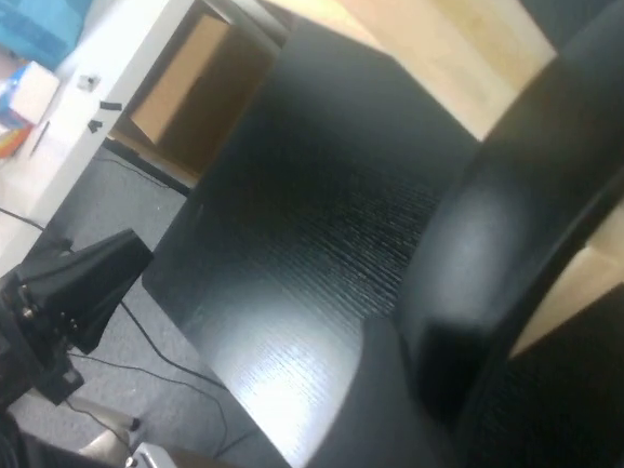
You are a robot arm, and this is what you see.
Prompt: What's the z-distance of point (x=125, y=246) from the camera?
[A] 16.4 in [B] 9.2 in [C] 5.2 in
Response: A

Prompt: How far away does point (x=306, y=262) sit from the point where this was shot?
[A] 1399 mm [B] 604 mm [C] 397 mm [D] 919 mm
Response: B

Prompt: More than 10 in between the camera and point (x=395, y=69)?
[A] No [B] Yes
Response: B

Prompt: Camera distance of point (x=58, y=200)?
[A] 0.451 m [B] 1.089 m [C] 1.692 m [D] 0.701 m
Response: B

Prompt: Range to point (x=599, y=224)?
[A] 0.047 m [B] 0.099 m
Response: B

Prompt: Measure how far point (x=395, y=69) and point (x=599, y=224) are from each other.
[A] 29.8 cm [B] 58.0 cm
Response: B

